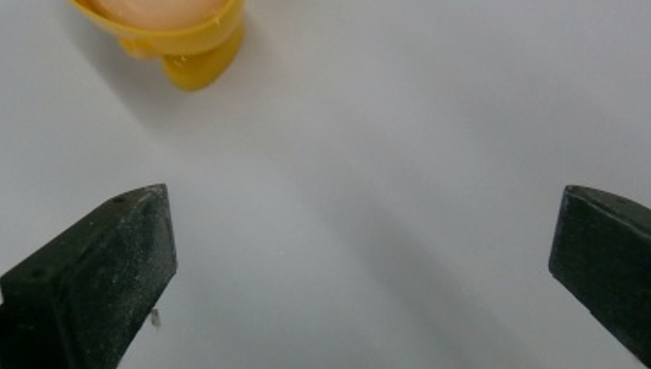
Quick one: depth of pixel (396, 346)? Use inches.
That's 5.9in.
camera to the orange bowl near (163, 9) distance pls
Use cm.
14.9cm, roughly.
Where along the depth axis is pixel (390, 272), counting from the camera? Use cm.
Around 15.7cm.
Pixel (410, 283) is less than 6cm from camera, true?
no
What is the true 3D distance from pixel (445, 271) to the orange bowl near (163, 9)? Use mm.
152mm
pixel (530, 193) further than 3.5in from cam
yes
